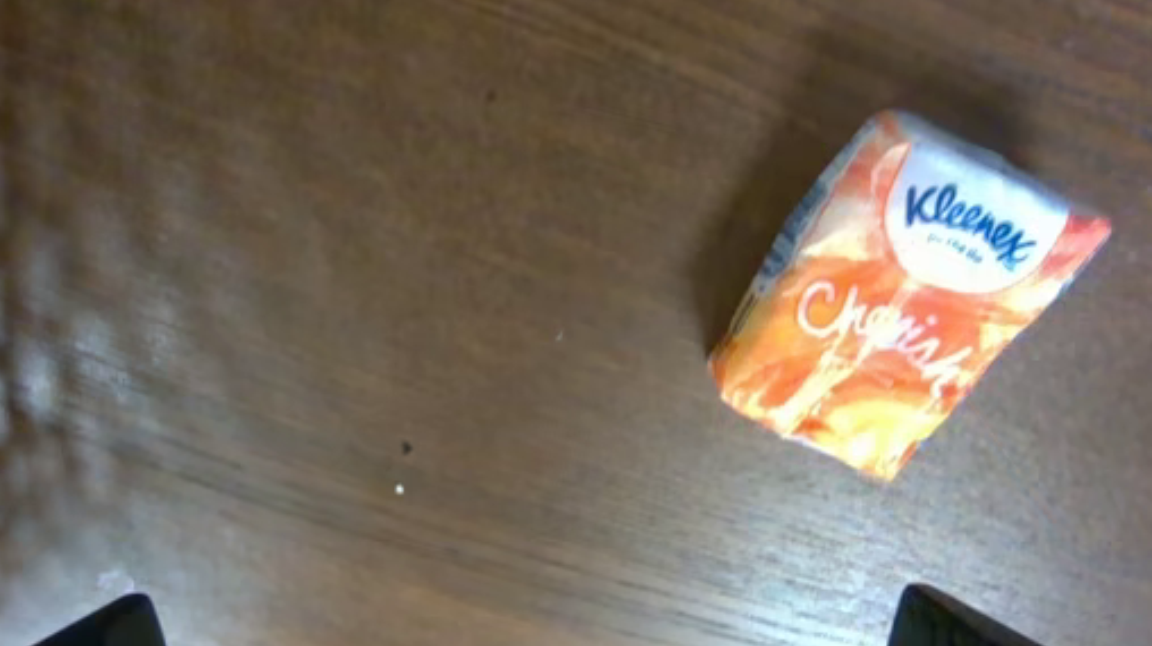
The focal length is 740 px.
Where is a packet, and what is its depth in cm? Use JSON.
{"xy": [930, 245], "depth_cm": 15.9}
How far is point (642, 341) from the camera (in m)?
0.205
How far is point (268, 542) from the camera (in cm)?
25.3
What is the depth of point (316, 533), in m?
0.248
